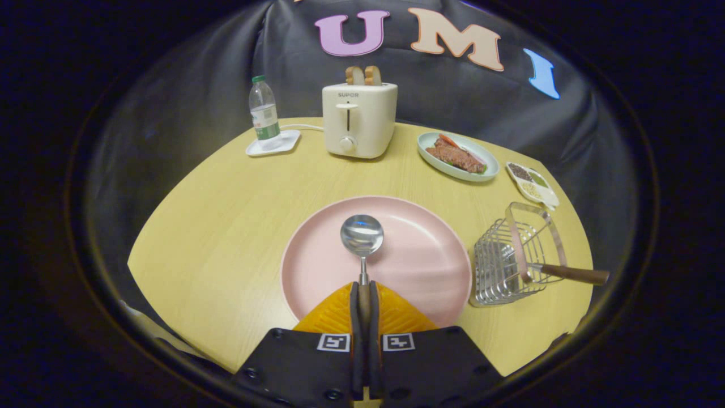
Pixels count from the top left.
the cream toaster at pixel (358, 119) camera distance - 294 millimeters
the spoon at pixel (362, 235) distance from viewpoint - 197 millimeters
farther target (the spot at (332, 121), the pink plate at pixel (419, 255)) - The spot at (332, 121)
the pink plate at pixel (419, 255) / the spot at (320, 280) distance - 125 millimeters
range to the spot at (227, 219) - 257 millimeters
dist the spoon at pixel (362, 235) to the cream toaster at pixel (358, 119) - 239 millimeters
